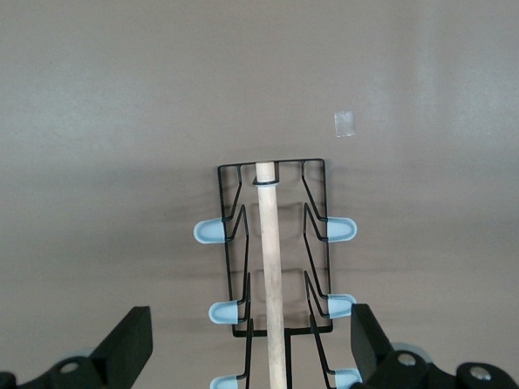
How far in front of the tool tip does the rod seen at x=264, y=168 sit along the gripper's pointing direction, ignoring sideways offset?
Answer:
8.7 cm in the pointing direction.
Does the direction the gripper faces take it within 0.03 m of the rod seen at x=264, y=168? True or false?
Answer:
false
